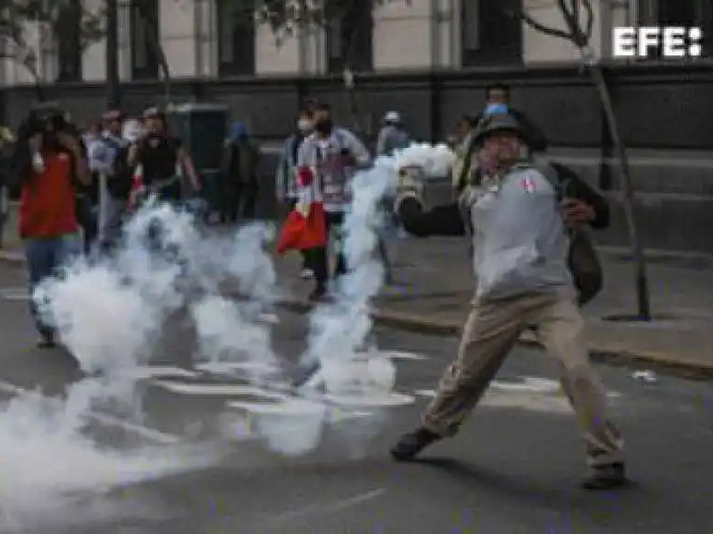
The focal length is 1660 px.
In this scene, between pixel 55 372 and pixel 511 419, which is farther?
pixel 55 372

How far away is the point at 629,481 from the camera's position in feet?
26.2

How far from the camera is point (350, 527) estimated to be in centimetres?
714

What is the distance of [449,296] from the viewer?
51.4ft

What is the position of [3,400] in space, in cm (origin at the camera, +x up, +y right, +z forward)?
(-84, -222, 1048)

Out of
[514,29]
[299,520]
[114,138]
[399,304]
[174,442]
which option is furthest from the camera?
[514,29]

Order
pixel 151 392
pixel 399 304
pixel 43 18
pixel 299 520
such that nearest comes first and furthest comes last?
pixel 299 520 < pixel 151 392 < pixel 399 304 < pixel 43 18

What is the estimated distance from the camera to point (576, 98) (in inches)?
809

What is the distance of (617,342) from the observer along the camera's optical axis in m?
12.6

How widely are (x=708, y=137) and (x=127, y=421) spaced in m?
11.0

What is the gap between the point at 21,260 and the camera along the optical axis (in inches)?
820

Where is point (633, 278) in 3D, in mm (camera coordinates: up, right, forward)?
(-119, 2842, 17104)

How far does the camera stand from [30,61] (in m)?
29.4

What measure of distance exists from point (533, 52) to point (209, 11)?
26.5ft

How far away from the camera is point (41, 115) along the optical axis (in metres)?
13.0

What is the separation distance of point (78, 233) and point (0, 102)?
72.8 ft

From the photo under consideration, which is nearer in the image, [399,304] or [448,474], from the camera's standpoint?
[448,474]

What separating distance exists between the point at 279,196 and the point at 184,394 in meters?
7.73

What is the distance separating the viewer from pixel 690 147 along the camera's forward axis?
19.1 metres

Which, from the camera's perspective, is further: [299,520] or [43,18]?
[43,18]

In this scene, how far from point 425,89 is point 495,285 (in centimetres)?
1544

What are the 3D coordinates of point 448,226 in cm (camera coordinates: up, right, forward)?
(20, 46, 833)

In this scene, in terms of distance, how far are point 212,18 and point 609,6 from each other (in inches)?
364
